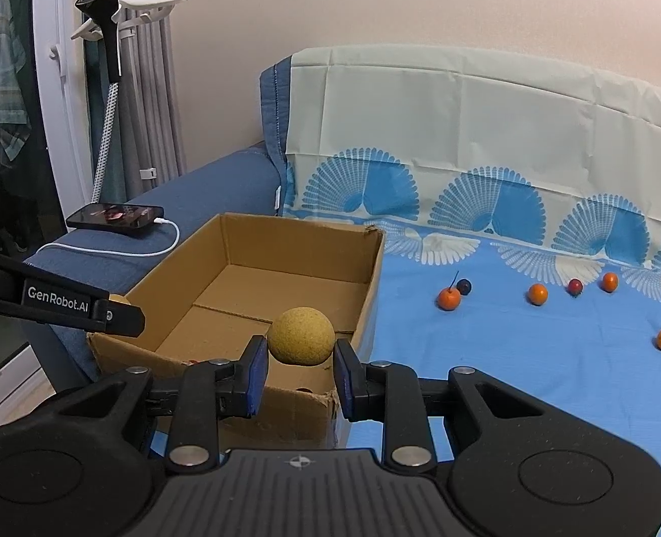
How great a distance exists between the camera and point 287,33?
2.988 ft

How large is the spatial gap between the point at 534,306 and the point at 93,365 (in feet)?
2.244

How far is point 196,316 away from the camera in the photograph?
544 millimetres

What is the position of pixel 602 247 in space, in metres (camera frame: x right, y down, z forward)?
(0.640, -0.044, 0.716)

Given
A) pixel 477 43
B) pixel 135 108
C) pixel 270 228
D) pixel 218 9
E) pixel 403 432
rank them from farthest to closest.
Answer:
pixel 218 9
pixel 135 108
pixel 477 43
pixel 270 228
pixel 403 432

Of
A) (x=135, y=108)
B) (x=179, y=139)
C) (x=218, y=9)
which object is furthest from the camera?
(x=179, y=139)

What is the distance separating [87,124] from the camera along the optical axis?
37.93 inches

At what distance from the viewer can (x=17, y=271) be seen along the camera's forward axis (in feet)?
0.320

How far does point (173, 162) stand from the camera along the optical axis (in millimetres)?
1160

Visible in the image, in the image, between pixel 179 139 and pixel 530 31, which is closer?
pixel 530 31

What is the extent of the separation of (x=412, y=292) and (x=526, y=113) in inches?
18.58

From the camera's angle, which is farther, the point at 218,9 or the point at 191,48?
the point at 191,48

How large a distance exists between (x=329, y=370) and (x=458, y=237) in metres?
0.492

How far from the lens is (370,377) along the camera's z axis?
0.104 metres

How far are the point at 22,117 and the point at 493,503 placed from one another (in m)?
1.673

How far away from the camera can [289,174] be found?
0.881 meters

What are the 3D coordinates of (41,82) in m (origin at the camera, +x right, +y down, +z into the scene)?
(-0.905, -0.591, 0.823)

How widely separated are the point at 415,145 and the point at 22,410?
4.392 ft

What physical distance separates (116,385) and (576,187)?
2.943 feet

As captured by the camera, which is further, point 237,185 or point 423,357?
point 237,185

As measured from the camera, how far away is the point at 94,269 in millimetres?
422

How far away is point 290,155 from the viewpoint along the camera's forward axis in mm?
870

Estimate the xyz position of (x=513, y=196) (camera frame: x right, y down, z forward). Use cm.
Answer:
(40.7, -15.6, 75.6)
